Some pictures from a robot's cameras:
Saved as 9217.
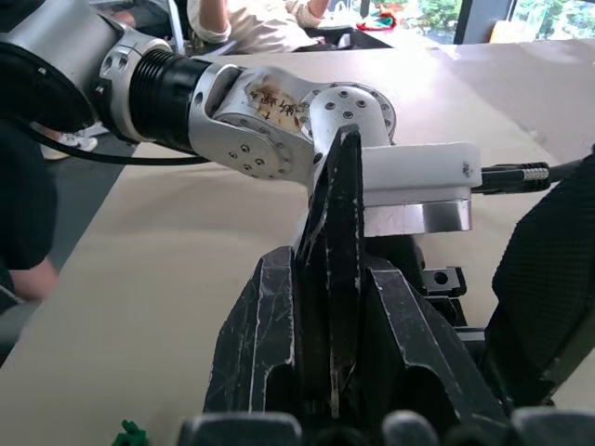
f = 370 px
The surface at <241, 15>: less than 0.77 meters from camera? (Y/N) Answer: N
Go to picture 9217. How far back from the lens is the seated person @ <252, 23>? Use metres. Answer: 1.297 meters
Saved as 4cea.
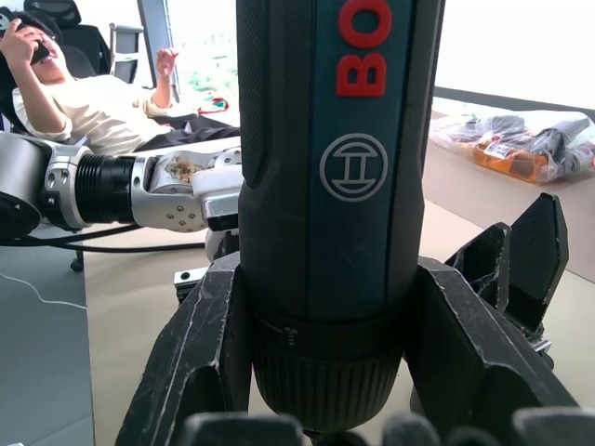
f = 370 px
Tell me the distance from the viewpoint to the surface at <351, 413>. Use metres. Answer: 0.084 meters
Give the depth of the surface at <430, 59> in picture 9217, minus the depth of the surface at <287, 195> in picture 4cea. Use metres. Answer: 0.475 meters
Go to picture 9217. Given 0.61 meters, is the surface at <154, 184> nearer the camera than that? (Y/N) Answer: Y
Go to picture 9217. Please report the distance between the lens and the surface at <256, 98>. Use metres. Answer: 0.208 meters
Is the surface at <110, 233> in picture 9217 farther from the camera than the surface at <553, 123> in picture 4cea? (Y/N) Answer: N
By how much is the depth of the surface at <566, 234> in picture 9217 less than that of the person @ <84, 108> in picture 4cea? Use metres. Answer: 1.216 meters
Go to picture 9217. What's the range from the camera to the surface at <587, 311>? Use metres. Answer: 0.070 meters
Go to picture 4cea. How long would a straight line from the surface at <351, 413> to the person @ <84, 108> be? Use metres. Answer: 1.496 meters
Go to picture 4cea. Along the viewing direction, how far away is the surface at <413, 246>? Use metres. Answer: 0.071 meters
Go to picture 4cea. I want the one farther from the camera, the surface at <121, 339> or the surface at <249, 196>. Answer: the surface at <121, 339>
